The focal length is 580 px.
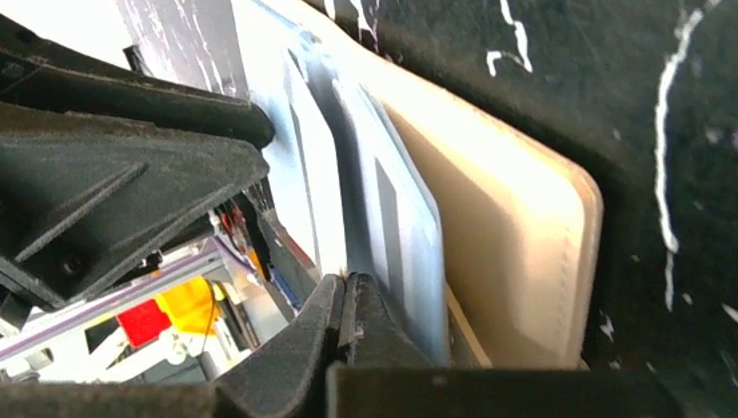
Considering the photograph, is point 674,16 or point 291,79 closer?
point 674,16

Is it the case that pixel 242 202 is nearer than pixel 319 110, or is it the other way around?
pixel 319 110

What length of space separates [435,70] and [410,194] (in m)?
0.023

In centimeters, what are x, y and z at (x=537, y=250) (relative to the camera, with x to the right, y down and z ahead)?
(2.6, 0.6, 8.9)

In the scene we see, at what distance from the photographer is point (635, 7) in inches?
2.52

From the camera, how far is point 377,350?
3.58 inches

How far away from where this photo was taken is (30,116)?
0.524 feet

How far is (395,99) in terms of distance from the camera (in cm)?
11.5

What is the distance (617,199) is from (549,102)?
1.7 cm

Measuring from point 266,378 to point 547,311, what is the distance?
45 mm

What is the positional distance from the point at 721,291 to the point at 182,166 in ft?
0.477

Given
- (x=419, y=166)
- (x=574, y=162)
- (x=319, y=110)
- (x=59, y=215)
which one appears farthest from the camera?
(x=59, y=215)

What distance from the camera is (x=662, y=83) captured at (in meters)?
0.065

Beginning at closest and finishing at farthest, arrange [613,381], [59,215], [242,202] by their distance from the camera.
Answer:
[613,381]
[59,215]
[242,202]

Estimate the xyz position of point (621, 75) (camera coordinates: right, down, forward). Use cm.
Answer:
(3.1, -1.6, 7.0)

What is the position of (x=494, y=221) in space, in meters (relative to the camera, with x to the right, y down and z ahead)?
(0.021, 0.002, 0.097)

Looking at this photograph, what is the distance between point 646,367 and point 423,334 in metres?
0.042

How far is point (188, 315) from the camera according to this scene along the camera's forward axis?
3.357 ft

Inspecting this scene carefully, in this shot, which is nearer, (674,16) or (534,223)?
(674,16)

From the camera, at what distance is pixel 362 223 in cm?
14.0

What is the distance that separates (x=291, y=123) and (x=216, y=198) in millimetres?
34

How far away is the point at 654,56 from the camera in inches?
2.54

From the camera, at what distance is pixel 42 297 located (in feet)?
0.593
